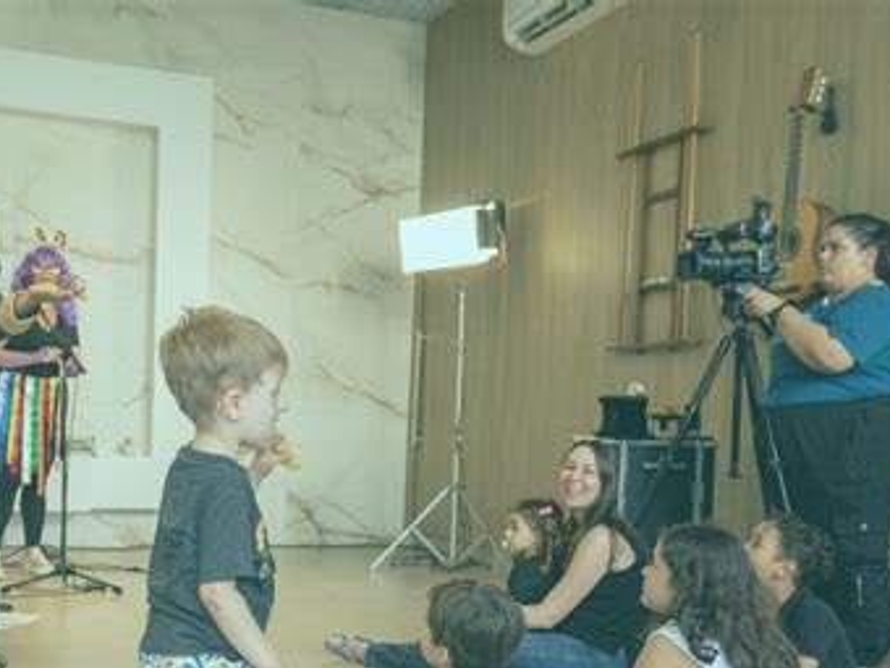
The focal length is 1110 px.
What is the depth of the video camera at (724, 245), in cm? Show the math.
Endpoints: (677, 254), (777, 254)
Real size ≈ 30.1 cm
Size in the image = 777 - 677 = 100 px
Depth = focal length · real size / size in the image = 1110 · 30.1 / 100 = 334.1 cm
